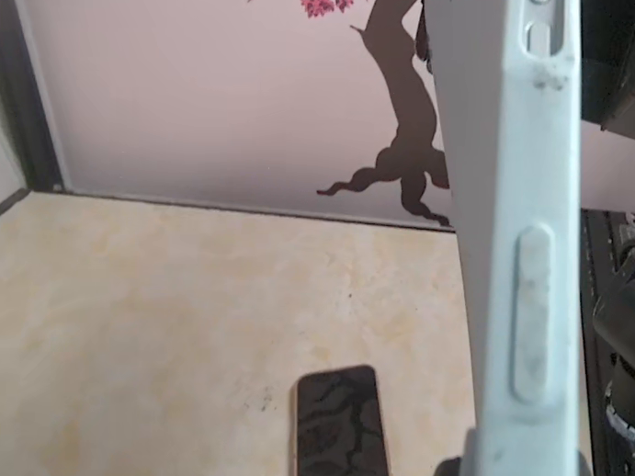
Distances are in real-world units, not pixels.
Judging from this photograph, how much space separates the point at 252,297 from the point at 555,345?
0.669 meters

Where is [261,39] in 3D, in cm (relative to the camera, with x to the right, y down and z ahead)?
(-6.4, -23.2, 79.4)

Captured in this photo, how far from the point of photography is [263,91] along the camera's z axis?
0.832m

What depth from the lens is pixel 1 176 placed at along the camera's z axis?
3.141 feet

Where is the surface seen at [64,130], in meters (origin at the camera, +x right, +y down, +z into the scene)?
(-0.324, -0.146, 0.962)

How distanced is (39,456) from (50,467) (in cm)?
1.6

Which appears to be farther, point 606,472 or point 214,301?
point 214,301

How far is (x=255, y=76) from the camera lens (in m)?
0.824

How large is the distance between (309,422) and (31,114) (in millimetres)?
595

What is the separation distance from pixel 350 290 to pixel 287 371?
11.4 centimetres

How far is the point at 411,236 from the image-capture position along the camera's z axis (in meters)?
0.776

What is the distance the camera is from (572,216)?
6.3cm

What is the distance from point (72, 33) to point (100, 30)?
39 mm

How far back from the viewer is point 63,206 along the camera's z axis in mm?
896

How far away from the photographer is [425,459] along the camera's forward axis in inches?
21.27

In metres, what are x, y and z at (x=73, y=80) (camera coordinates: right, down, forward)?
(-0.303, -0.201, 0.915)

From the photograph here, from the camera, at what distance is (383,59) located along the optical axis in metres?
0.754

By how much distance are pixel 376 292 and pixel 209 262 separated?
0.198 metres

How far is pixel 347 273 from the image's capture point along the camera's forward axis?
0.737 meters
